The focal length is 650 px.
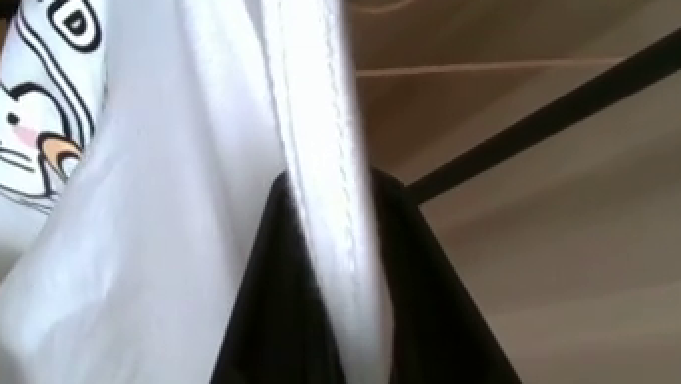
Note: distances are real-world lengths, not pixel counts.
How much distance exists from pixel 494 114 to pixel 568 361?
13.36 inches

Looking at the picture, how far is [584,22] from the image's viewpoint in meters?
0.612

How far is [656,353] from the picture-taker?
727mm

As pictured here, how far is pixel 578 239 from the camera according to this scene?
0.740 metres

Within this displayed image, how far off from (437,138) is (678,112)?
0.290 meters

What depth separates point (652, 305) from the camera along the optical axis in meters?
0.705

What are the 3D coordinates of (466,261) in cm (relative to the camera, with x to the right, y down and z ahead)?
(17.2, 9.5, 89.5)

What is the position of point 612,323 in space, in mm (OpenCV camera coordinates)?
(311, 151, 756)

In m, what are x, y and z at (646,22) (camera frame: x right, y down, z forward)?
(0.258, -0.143, 0.568)

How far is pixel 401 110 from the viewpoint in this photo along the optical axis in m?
0.850

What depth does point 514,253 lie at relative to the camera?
2.700 feet

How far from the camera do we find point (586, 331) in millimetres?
790

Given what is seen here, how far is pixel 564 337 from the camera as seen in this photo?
2.686ft

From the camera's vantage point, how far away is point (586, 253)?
29.09 inches
